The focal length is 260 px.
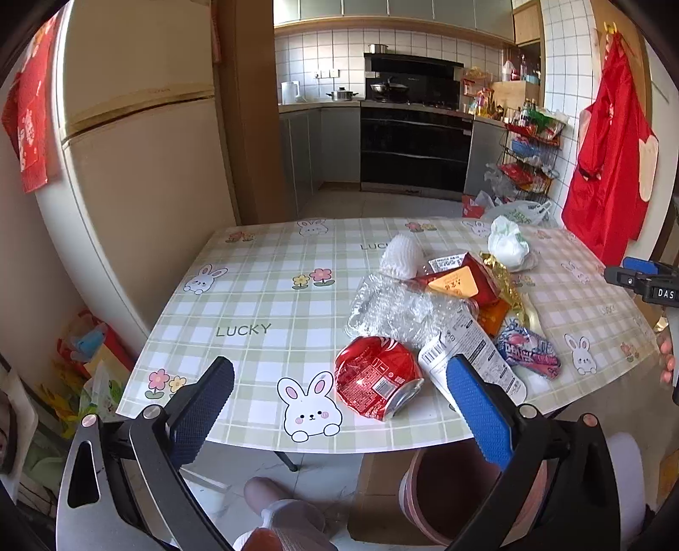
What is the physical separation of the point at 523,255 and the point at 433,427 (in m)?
0.387

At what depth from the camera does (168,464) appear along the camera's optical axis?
44 mm

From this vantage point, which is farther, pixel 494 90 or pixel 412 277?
pixel 494 90

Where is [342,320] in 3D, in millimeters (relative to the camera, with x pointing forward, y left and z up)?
(404, -8, -61)

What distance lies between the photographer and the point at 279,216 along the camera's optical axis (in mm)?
1037

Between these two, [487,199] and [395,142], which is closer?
[487,199]

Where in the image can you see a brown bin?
(449, 496)

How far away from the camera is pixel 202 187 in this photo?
60.9 centimetres

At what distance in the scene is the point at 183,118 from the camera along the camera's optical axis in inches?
18.20

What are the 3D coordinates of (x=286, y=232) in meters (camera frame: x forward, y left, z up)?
(0.631, 0.127, 0.122)

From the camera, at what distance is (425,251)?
55.1cm

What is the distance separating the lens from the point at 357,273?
19.51 inches

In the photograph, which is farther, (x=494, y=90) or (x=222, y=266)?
(x=494, y=90)

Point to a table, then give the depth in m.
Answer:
[254,305], 0.433 m

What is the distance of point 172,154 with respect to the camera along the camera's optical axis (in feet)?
1.529

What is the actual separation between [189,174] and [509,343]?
2.497 ft

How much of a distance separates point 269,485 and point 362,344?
579mm

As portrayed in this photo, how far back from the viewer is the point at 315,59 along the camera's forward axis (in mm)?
1851

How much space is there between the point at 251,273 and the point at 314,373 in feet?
0.871
